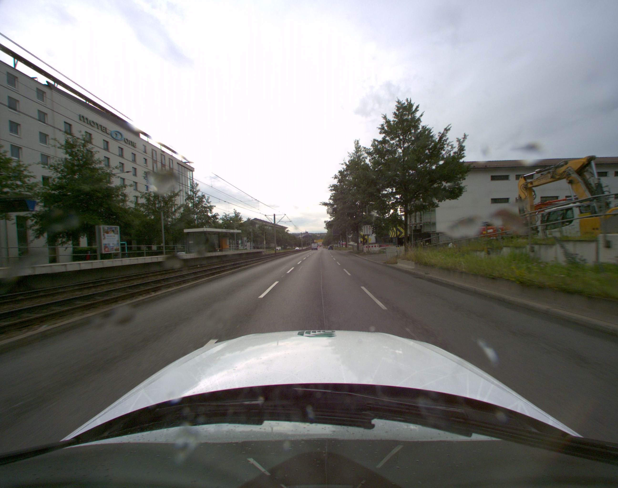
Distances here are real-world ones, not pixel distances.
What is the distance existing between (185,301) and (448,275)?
31.4 ft

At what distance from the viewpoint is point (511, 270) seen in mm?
6325

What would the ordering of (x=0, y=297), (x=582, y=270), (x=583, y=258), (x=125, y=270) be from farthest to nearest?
1. (x=125, y=270)
2. (x=0, y=297)
3. (x=583, y=258)
4. (x=582, y=270)

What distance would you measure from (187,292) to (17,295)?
24.3 feet

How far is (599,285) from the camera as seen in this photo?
14.6ft

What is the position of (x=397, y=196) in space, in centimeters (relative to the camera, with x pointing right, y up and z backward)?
(626, 337, -1729)

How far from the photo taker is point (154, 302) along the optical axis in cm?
620

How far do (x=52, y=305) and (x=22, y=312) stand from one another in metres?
0.70

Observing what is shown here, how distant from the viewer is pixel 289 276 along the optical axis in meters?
11.0

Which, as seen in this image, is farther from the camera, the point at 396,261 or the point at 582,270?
the point at 396,261

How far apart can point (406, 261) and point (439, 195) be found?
4588 mm

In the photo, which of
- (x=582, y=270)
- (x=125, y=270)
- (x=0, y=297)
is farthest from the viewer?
(x=125, y=270)

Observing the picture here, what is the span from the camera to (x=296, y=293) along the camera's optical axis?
23.3 ft

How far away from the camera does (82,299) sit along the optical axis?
7.86 metres

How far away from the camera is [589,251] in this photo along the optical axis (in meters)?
6.29

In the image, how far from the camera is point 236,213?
6350 cm

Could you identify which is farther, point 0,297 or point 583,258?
point 0,297

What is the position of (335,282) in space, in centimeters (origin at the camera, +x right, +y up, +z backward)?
(88, -155, -925)

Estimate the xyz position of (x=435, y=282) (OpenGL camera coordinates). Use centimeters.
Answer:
(456, -149, -864)

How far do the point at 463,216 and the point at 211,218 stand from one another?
150 feet

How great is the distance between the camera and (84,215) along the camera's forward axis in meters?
23.8

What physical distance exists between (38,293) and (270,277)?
943 centimetres

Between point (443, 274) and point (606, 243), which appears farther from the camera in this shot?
point (443, 274)
